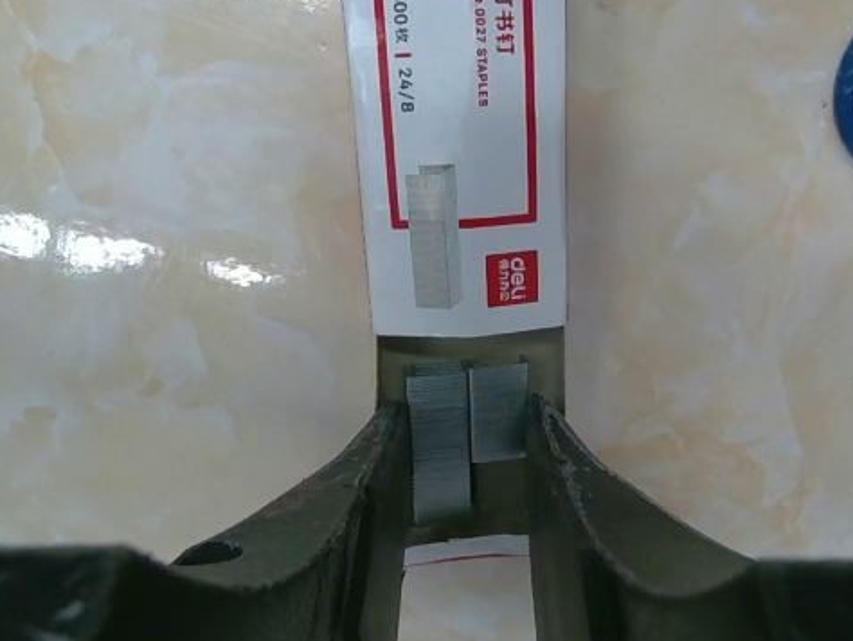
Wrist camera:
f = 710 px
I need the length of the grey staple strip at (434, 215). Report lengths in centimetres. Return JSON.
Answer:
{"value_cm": 2.5}
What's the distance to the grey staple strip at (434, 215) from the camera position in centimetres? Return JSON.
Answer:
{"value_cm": 12.4}
